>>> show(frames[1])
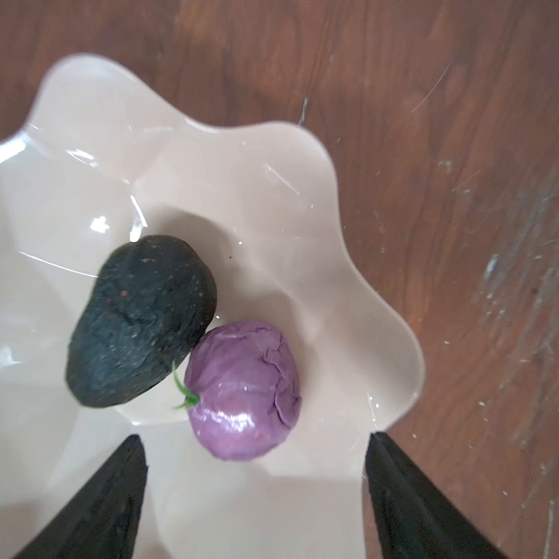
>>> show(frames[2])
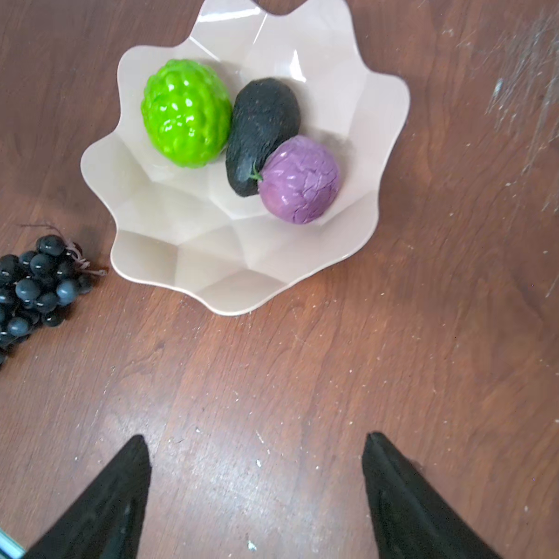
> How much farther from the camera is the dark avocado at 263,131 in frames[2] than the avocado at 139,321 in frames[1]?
11.0cm
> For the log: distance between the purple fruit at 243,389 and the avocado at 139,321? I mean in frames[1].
5.1cm
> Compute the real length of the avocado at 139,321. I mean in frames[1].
8.3cm
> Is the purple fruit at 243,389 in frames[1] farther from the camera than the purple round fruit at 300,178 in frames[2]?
no
